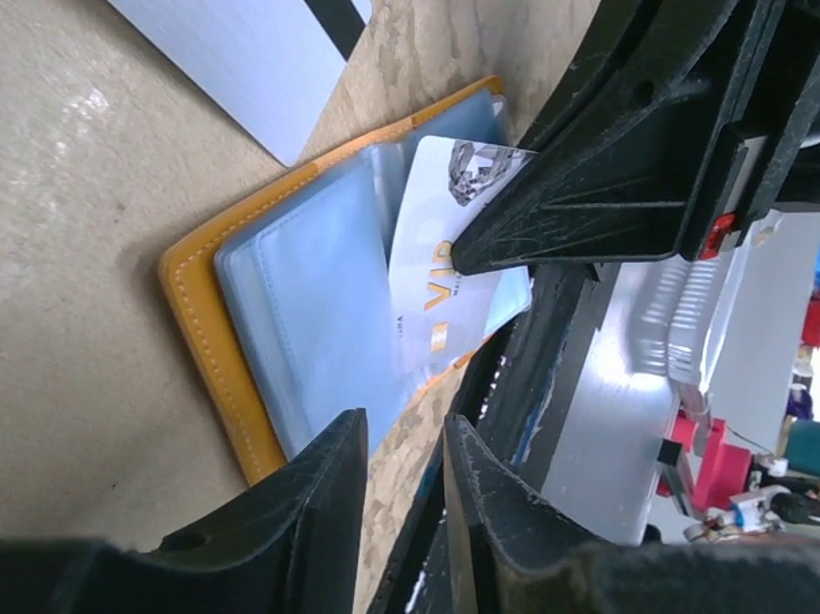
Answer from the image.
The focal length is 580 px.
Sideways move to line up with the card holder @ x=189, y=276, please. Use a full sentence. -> The left/right displacement of the card holder @ x=189, y=276 relative to the tool tip is 4.7 cm left.
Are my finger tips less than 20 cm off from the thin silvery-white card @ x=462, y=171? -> yes
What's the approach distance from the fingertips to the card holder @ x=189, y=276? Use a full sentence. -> Only counting the approach direction, the card holder @ x=189, y=276 is forward of the fingertip plane by 1.4 cm.
